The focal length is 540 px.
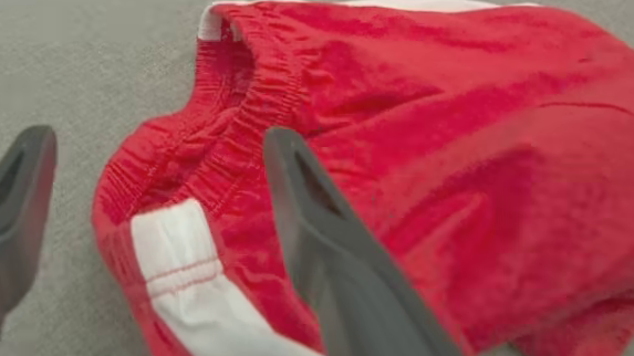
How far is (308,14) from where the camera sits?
0.234m

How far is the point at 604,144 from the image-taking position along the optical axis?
0.162m

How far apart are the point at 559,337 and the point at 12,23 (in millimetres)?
281

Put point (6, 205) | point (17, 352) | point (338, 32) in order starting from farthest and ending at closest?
1. point (338, 32)
2. point (17, 352)
3. point (6, 205)

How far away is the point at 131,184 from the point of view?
0.582 feet

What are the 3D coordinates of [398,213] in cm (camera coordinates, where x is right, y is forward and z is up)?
(2.2, 17.1, -1.0)

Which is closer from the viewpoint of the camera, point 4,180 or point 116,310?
point 4,180

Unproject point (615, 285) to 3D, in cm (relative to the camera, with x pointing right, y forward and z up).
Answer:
(7.4, 16.3, -2.7)

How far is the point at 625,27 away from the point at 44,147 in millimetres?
361

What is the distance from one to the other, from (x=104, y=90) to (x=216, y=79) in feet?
0.176

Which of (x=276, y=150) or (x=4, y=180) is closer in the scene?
(x=4, y=180)

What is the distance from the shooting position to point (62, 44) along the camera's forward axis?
0.826 ft

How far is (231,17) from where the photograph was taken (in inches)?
8.85

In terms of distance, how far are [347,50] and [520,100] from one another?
62mm

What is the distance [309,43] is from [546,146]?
0.096 metres

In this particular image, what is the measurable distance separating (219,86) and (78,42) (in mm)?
91

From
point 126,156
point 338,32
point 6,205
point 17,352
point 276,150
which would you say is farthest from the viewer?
point 338,32

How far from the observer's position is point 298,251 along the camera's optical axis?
0.089m

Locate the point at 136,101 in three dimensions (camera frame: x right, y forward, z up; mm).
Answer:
(-79, 230, 33)

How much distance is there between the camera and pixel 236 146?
0.629 feet

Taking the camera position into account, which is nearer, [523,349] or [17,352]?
[17,352]

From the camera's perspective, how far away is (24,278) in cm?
7.6

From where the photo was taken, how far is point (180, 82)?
0.244 meters
